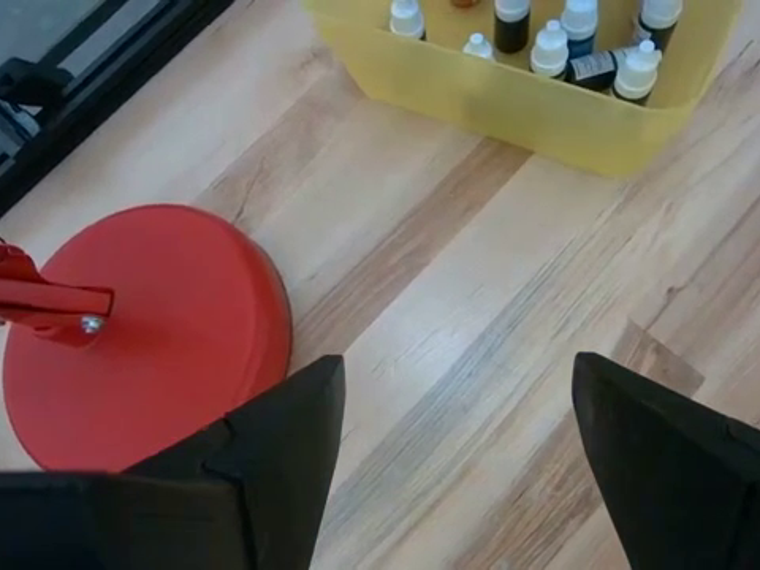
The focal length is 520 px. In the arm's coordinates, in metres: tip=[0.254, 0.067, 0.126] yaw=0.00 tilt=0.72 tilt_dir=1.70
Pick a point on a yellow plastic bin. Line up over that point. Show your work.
Yellow plastic bin: at (604, 133)
Where the gripper would land: (472, 435)
Offset right in the picture ≈ 0.064 m
Offset up in the picture ≈ 0.121 m
Picture right, in the arm's axes = (cos(yaw), sin(yaw)) = (cos(0.00), sin(0.00)) = (1.000, 0.000)
Picture up, in the arm's axes = (-sin(yaw), cos(yaw)) = (0.000, 1.000)
Move = offset right × picture right + offset up × picture up = 0.064 × (1.000, 0.000) + 0.121 × (0.000, 1.000) = (0.064, 0.121) m
Target = tip + move = (0.254, 0.067) + (0.064, 0.121) = (0.318, 0.188) m
Length of the move = √(0.064² + 0.121²) = 0.137 m
Already lined up (within 0.02 m)? 0.137 ≥ 0.02, so no
